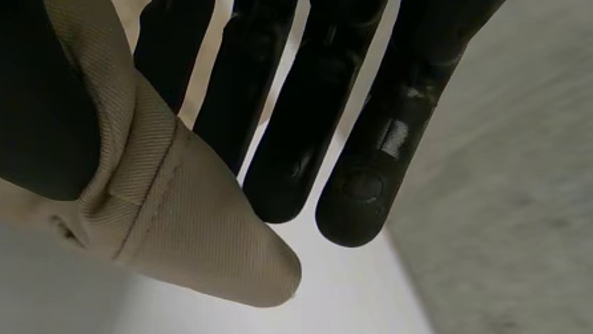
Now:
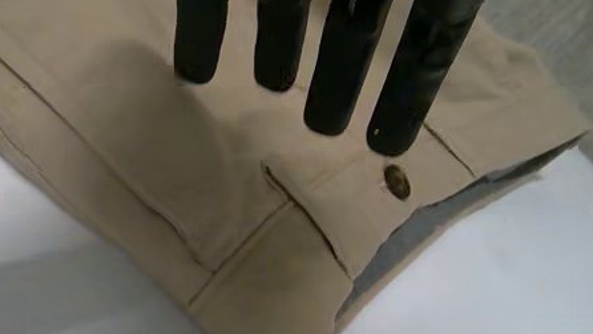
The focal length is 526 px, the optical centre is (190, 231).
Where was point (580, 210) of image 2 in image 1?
[379, 331]
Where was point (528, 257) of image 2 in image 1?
out of view
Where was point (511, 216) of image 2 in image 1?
[310, 320]
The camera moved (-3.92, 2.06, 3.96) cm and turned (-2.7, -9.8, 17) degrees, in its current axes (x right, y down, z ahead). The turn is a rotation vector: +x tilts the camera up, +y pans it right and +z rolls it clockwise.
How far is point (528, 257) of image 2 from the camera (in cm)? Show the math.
Match in image 1: out of view, so can't triangulate
Depth: about 30.7 cm
